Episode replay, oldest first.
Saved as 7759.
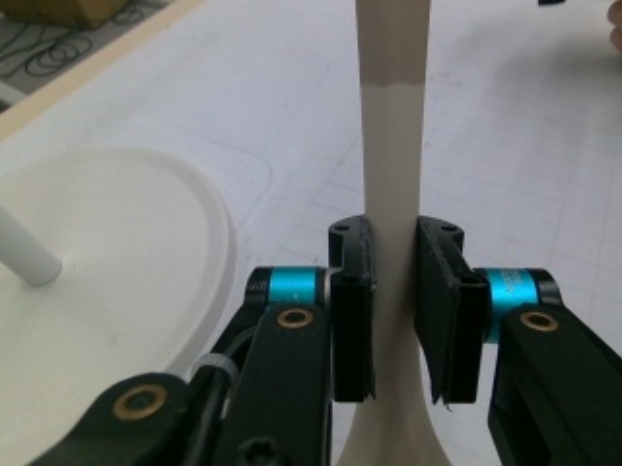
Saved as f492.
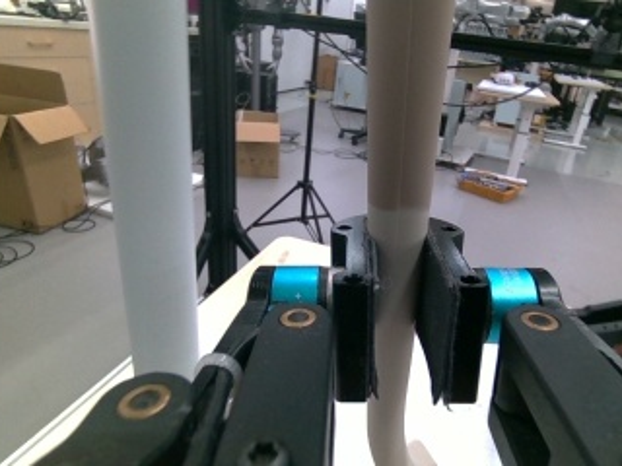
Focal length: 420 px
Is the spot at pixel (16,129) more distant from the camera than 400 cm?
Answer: Nope.
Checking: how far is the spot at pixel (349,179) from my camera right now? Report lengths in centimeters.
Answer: ~297.9 cm.
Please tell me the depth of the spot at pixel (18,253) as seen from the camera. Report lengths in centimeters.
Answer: ~184.5 cm.
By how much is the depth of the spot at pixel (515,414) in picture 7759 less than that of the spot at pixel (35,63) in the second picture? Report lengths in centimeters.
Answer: 235.9 cm.
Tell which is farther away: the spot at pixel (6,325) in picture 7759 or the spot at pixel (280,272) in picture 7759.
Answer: The spot at pixel (6,325) in picture 7759.
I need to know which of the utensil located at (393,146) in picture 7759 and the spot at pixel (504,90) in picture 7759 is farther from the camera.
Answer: The spot at pixel (504,90) in picture 7759.
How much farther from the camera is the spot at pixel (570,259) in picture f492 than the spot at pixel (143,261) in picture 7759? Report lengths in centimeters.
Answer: 190.5 cm.
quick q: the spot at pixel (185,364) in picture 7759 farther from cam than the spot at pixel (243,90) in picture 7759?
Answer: Nope.
